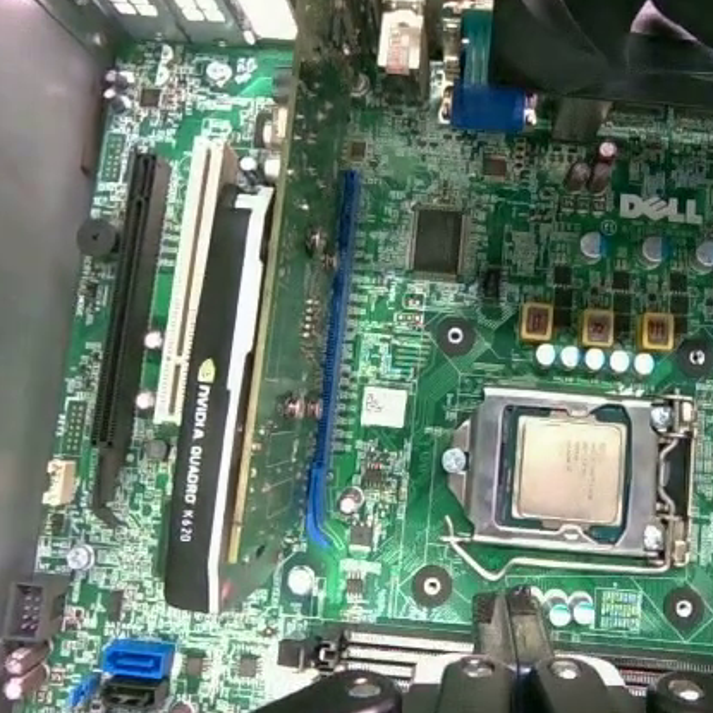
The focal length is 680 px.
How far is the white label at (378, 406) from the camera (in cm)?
21.6
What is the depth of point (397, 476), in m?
0.205
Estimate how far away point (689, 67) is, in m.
0.162
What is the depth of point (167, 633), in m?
0.199
